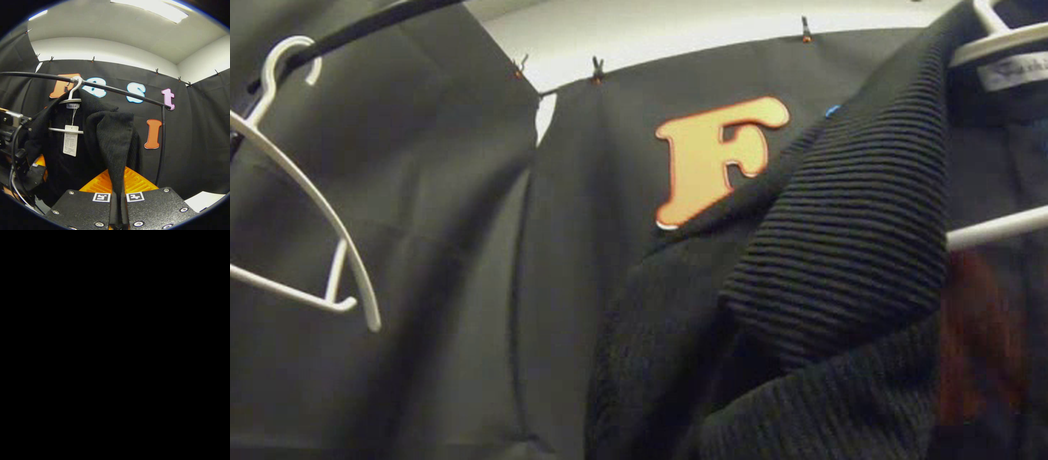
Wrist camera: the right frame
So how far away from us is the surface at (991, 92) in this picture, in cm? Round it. Roughly 14 cm from the viewpoint.
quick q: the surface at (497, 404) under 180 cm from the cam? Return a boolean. true
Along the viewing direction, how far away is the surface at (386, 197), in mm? It's roughly 743 mm from the lens.
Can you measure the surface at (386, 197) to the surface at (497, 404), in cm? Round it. Straight line: 48 cm.
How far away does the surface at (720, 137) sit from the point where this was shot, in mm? The surface at (720, 137) sits about 921 mm away.
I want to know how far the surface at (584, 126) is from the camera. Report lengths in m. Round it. Its depth is about 1.17 m.
